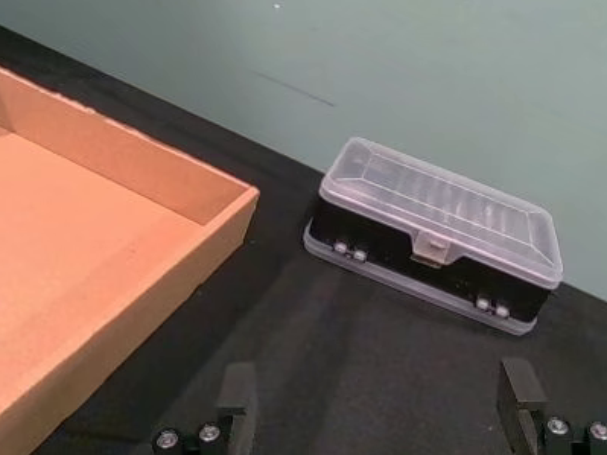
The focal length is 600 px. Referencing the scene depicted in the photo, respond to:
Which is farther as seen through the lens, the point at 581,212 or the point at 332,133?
the point at 332,133

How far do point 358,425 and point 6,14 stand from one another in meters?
0.846

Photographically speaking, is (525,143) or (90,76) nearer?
(90,76)

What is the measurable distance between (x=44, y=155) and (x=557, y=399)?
34.3 centimetres

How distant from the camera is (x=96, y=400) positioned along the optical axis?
255mm

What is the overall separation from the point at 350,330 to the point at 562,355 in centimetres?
14.4

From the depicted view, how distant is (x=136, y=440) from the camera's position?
246 millimetres

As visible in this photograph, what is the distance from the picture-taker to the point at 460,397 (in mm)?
320

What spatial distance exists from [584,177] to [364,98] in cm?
27.0

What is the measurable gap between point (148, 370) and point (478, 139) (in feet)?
1.703

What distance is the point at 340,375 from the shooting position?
0.307 m

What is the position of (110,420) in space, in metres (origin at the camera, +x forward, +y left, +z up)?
(0.250, 0.077, -0.077)

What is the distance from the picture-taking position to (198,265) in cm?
30.9

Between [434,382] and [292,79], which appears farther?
[292,79]

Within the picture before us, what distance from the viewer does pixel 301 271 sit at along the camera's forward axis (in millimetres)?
367

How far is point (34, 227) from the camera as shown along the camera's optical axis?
327 millimetres

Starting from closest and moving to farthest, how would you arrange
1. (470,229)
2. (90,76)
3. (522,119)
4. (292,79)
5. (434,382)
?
1. (434,382)
2. (470,229)
3. (90,76)
4. (522,119)
5. (292,79)

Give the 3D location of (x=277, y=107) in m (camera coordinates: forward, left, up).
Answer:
(0.766, 0.033, 0.156)

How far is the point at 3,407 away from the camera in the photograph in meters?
0.194

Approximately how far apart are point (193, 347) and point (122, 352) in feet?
0.126

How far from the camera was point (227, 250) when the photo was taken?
1.138ft

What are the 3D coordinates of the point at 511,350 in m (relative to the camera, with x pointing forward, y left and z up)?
(0.366, -0.127, -0.075)

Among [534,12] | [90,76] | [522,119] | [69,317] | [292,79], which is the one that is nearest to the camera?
[69,317]
